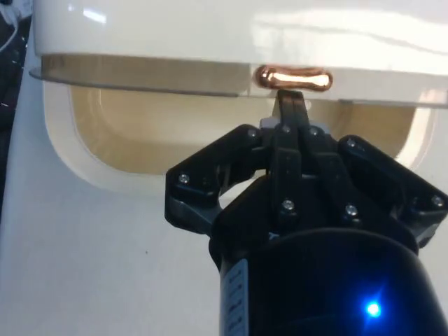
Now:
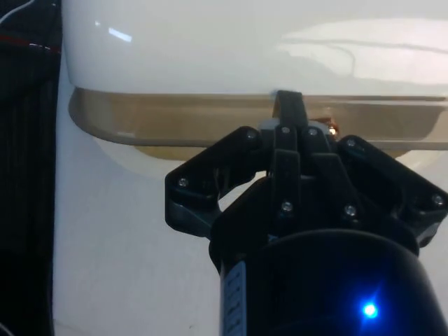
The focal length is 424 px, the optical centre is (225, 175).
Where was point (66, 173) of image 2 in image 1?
[15, 207]
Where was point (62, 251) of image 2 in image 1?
[1, 300]
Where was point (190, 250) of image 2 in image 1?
[148, 299]
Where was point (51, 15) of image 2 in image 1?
[11, 73]
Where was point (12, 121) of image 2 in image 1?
out of view
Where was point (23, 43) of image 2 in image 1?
out of view
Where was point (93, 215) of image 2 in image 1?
[41, 256]
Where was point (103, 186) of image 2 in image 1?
[56, 223]
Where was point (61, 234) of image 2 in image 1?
[1, 280]
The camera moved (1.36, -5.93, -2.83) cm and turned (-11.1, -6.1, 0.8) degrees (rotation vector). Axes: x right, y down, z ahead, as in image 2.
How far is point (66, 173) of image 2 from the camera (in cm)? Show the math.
Same point in image 1: (15, 207)
Lens distortion: small
Without the rotation = (15, 207) rotated by (11.1, 6.1, -0.8) degrees = (68, 127)
Disparity in y = 127 − 173 = -46 px
Pixels from centre = 127 − 175 = -48 px
Depth = (focal length × move down − pixels from centre × move ahead) ÷ disparity = (424 × (-5.93) − (-48) × (-2.83)) ÷ (-46) = (-2514.32 − 135.84) ÷ (-46) = -2650.16 ÷ (-46) = 57.6 cm
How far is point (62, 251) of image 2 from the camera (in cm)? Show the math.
Same point in image 1: (1, 300)
Lens distortion: small
Without the rotation = (1, 300) rotated by (11.1, 6.1, -0.8) degrees = (64, 213)
Disparity in y = 213 − 251 = -38 px
Pixels from centre = 213 − 175 = 38 px
Depth = (focal length × move down − pixels from centre × move ahead) ÷ disparity = (424 × (-5.93) − 38 × (-2.83)) ÷ (-38) = (-2514.32 − (-107.54)) ÷ (-38) = -2406.78 ÷ (-38) = 63.3 cm
